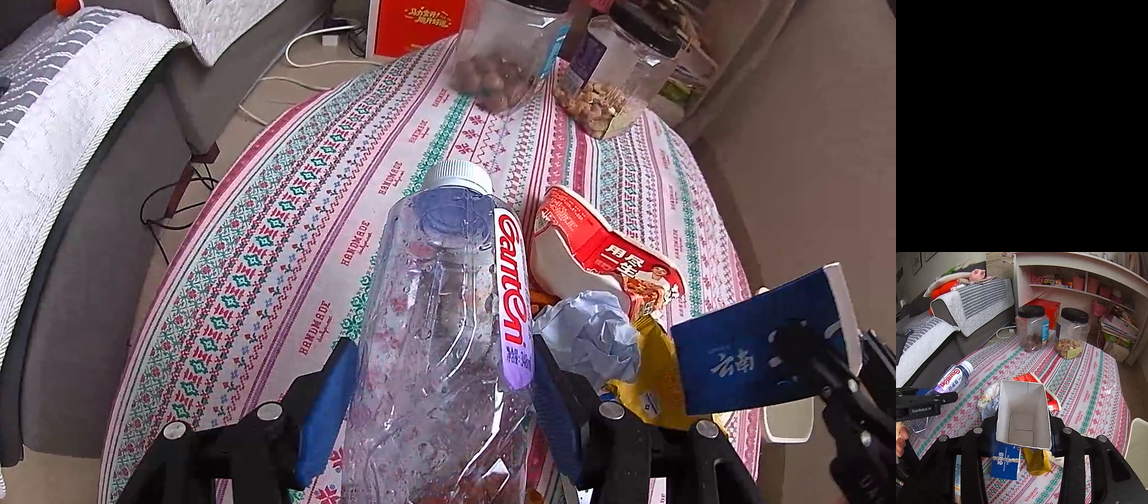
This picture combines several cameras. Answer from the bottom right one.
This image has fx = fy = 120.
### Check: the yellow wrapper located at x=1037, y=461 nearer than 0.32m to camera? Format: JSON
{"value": true}

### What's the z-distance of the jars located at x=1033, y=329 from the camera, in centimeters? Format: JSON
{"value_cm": 37.5}

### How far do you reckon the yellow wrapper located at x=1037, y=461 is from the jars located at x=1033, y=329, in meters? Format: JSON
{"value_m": 0.370}

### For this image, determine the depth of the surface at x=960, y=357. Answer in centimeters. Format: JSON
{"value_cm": 72.7}

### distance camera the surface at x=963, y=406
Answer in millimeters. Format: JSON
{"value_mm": 303}

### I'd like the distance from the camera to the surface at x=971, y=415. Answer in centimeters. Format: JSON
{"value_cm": 28.3}

